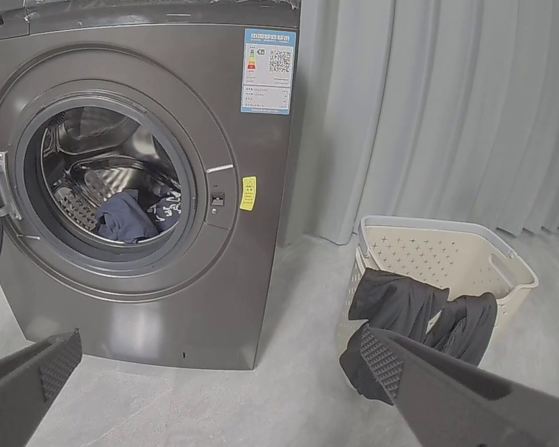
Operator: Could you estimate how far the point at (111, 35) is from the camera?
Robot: Close to 30.2 centimeters.
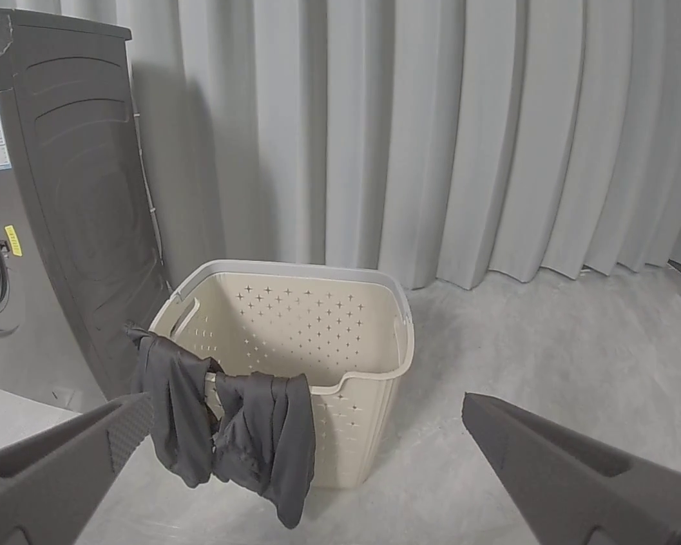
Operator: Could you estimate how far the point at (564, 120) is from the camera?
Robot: Close to 89.7 centimeters.
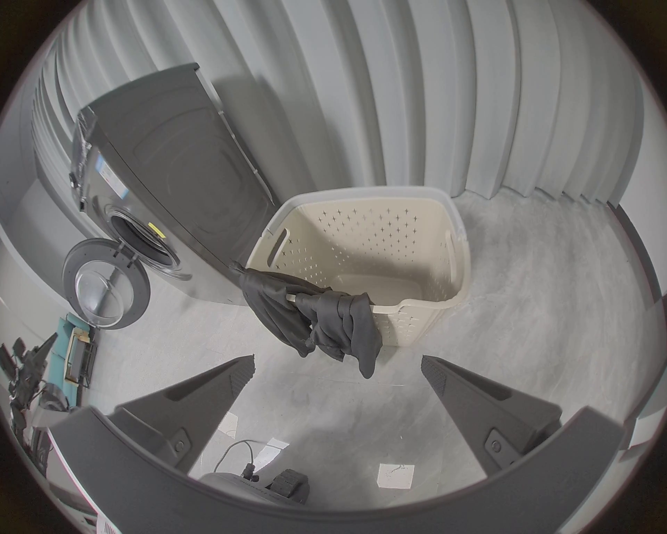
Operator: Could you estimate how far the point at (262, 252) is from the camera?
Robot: Close to 38.1 centimeters.
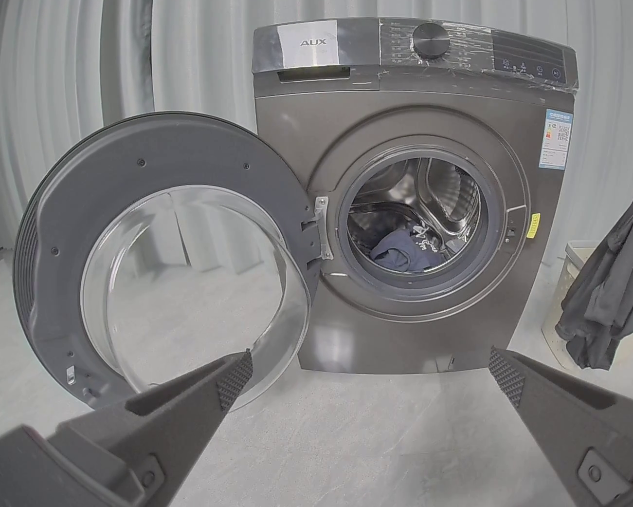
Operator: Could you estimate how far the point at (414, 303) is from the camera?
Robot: Close to 54.7 centimeters.
